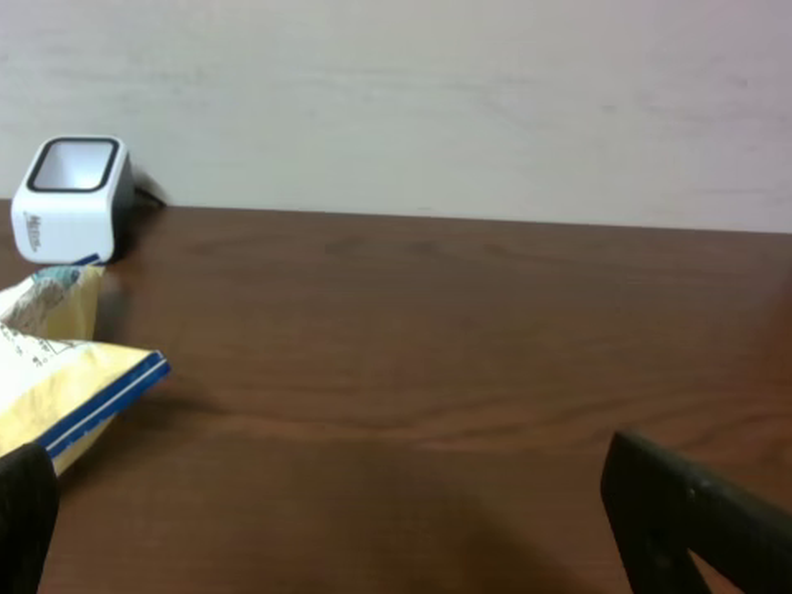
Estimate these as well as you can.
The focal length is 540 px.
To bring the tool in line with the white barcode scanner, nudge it left.
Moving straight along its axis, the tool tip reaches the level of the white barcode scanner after 0.388 meters.
